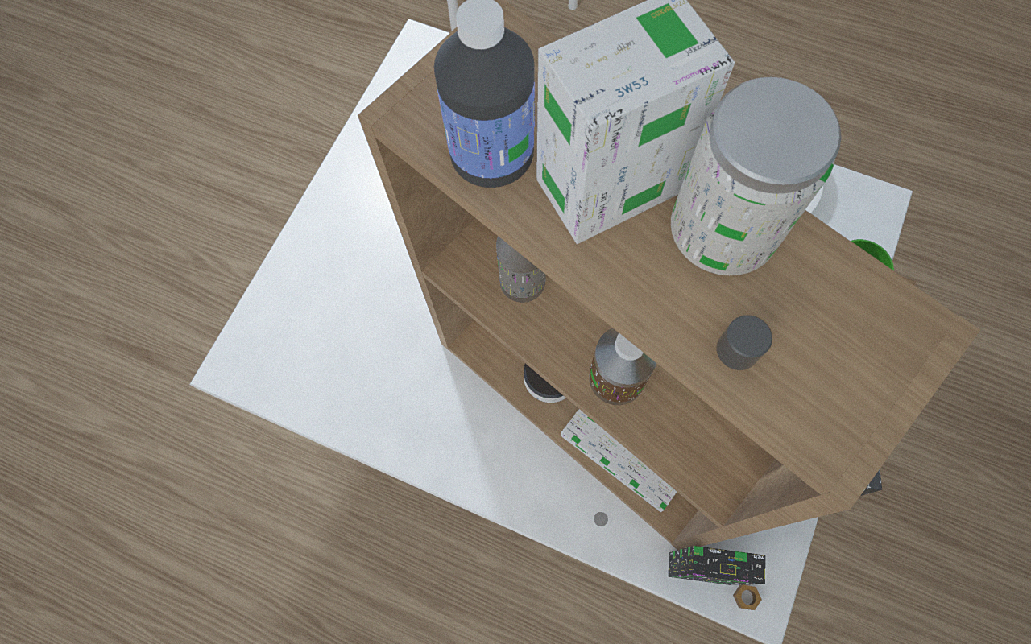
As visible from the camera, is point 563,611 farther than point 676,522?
Yes

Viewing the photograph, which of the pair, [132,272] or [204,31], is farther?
[204,31]

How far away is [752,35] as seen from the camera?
2.259 metres

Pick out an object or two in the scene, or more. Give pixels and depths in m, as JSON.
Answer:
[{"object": "jar", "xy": [754, 174], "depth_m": 0.441}]

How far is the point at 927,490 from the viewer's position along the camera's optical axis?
1785 mm

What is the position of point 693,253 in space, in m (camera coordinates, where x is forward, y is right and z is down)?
(0.552, 0.133, -0.052)

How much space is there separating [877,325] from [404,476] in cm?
76.9

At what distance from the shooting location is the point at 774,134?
0.450m

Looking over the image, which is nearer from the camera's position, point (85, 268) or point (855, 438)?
point (855, 438)

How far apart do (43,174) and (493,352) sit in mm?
1714

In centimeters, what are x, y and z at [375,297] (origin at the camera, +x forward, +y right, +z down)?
(123.7, -23.5, -4.1)

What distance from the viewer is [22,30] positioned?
2321 millimetres

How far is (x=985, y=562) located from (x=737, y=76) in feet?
4.778

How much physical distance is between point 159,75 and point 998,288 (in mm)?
2484

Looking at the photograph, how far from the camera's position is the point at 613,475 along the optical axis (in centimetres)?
110.7

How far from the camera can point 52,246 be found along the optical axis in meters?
2.059

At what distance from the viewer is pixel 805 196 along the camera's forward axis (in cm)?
45.7

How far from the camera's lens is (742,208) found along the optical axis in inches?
18.48
